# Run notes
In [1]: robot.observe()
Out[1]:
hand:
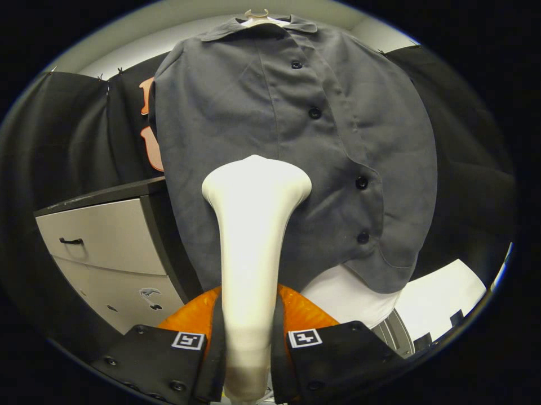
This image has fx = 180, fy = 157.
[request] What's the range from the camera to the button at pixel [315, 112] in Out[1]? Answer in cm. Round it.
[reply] 20 cm
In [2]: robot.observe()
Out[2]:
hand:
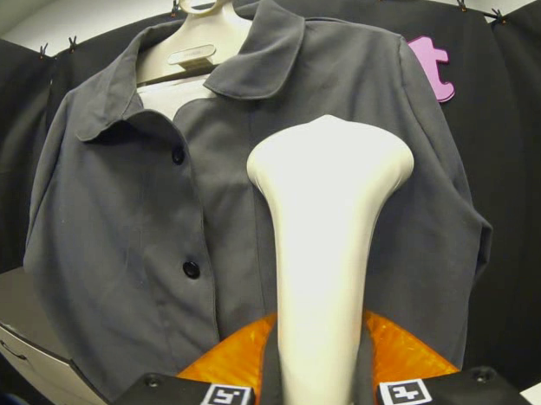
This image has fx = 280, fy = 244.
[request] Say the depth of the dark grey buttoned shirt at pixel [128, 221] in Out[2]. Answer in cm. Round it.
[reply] 22 cm
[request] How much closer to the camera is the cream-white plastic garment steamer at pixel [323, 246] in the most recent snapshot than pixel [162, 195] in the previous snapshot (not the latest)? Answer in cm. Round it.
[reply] 12 cm
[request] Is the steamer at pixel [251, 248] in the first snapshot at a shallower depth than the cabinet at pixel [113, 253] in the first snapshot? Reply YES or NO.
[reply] YES
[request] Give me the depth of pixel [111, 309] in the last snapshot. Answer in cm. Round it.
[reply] 22 cm
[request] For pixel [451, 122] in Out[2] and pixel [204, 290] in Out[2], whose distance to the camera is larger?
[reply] pixel [451, 122] in Out[2]
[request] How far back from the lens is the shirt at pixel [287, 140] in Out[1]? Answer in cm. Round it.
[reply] 21 cm
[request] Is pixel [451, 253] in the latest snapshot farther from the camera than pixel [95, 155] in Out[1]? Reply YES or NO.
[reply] NO
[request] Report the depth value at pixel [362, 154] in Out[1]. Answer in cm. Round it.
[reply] 20 cm
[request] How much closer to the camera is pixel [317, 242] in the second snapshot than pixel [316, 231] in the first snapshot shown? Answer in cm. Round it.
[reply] 10 cm
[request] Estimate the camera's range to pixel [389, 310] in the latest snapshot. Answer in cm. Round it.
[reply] 19 cm
